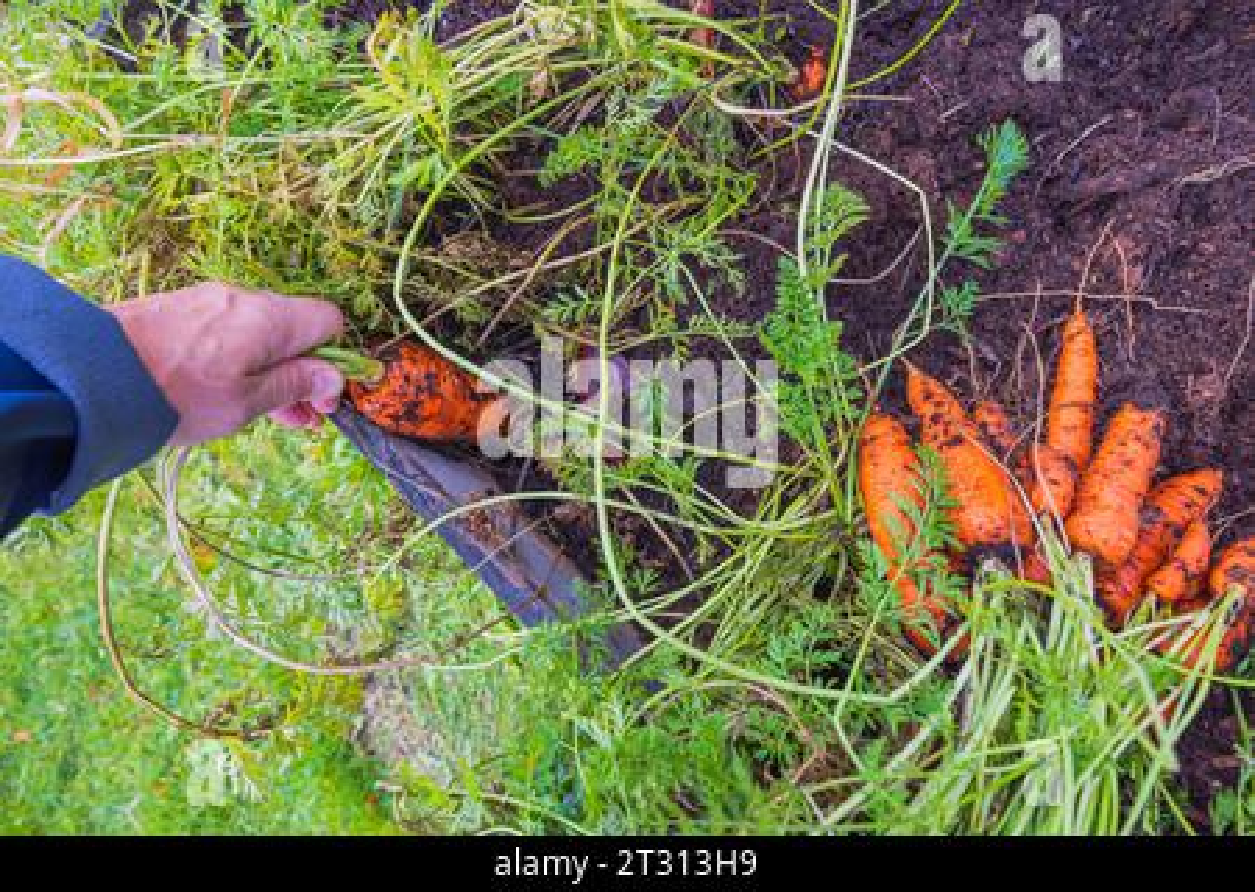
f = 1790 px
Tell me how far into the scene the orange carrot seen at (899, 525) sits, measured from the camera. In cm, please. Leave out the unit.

95.5

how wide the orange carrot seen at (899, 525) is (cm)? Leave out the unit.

3.1

